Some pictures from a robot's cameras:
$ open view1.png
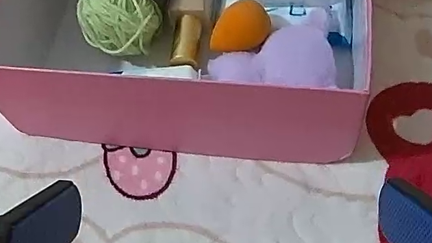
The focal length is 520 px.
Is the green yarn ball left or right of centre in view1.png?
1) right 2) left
2
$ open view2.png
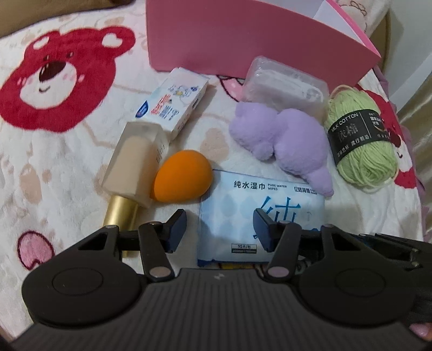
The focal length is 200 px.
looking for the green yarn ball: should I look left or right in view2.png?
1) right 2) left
1
